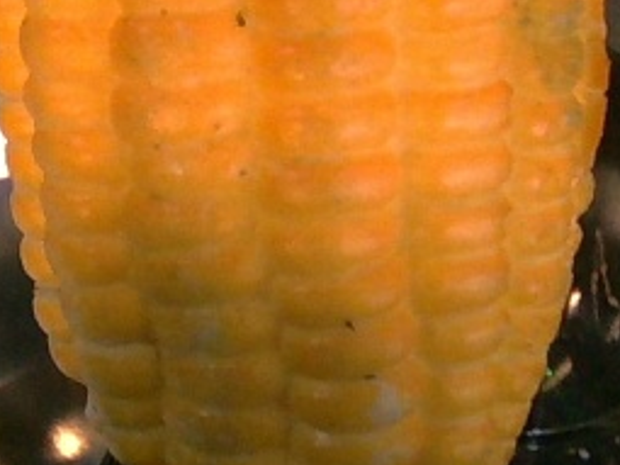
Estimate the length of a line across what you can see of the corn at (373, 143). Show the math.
Physical size ~ 4.1 cm
Edge pixels: (8, 143), (594, 143)
Size in the image = 594 - 8 = 586 px
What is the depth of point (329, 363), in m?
0.064
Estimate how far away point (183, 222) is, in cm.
6.3
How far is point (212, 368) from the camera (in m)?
0.065
